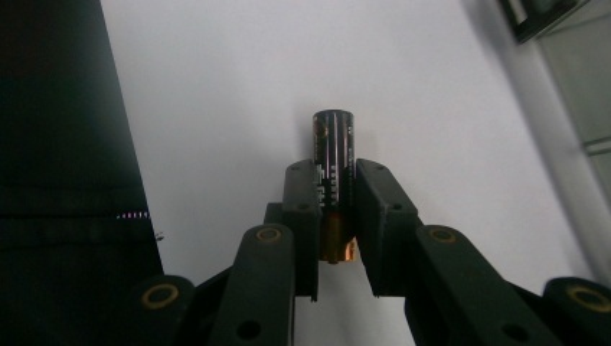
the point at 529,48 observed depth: 125 mm
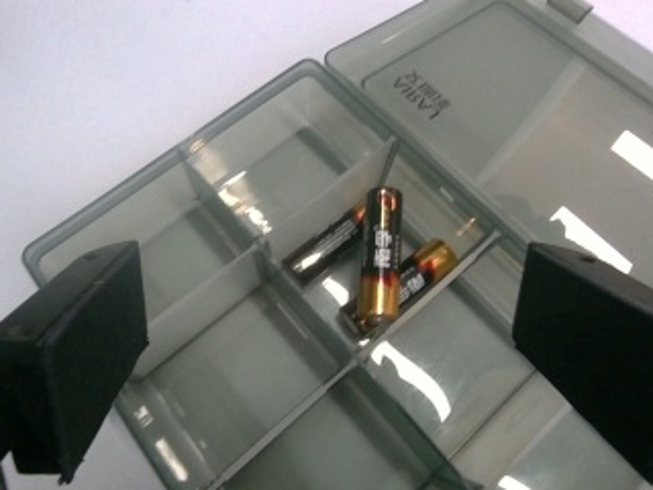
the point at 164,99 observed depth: 213 mm
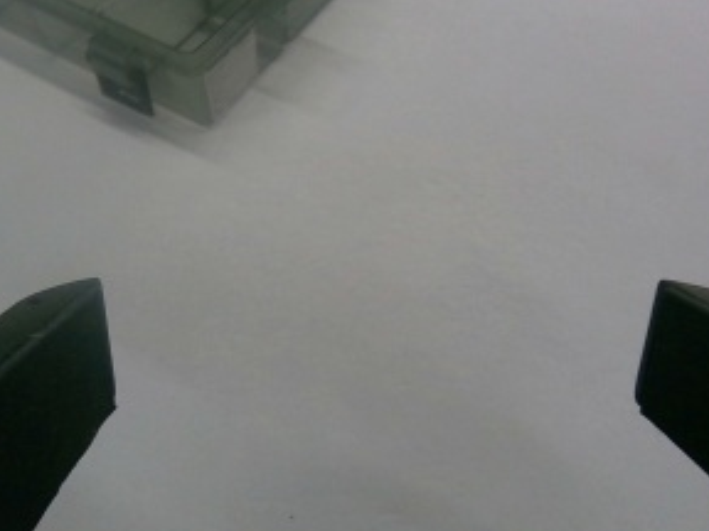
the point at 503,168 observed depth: 236 mm
